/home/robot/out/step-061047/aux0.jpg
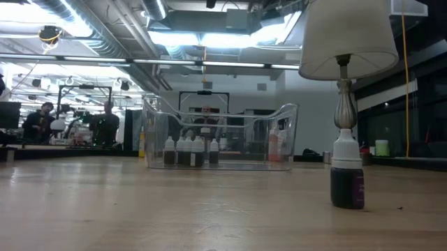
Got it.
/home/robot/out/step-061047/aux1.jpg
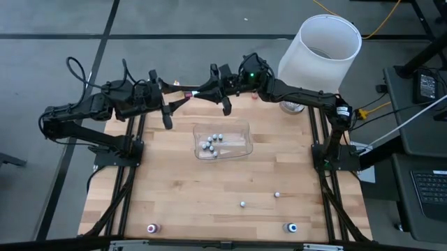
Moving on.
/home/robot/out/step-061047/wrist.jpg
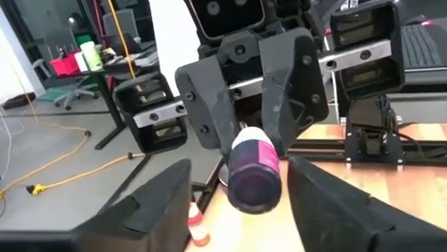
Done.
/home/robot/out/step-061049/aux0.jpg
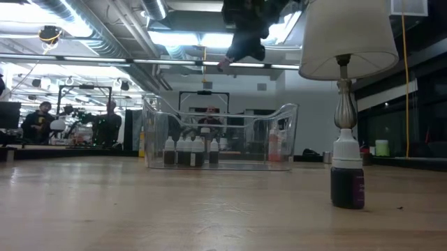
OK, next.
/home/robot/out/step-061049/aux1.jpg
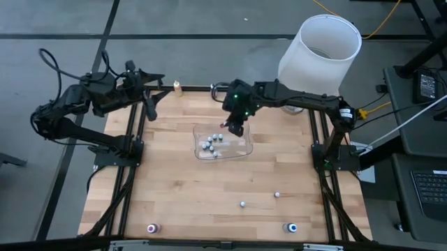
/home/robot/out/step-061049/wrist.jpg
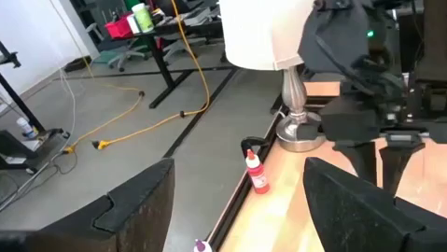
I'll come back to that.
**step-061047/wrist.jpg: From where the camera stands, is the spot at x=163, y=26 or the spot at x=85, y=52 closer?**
When the spot at x=163, y=26 and the spot at x=85, y=52 are compared by distance to the camera, the closer is the spot at x=163, y=26.

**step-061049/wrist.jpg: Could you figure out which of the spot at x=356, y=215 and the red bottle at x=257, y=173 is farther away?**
As for the spot at x=356, y=215 and the red bottle at x=257, y=173, the farther away is the red bottle at x=257, y=173.

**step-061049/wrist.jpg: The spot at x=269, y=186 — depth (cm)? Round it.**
The camera is separated from the spot at x=269, y=186 by 70 centimeters.

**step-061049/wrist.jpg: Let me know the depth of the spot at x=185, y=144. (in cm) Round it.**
Along the camera's viewing axis, the spot at x=185, y=144 is 256 centimeters out.

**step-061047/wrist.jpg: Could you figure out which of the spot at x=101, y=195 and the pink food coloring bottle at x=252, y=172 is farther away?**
Of the spot at x=101, y=195 and the pink food coloring bottle at x=252, y=172, the more distant from the viewpoint is the spot at x=101, y=195.

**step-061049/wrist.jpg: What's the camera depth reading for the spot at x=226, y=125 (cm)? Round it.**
The camera is separated from the spot at x=226, y=125 by 260 centimeters.

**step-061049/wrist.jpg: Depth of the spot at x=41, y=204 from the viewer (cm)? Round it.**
The depth of the spot at x=41, y=204 is 248 centimeters.

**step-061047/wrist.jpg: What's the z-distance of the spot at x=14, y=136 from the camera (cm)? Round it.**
The range from the camera to the spot at x=14, y=136 is 386 centimeters.

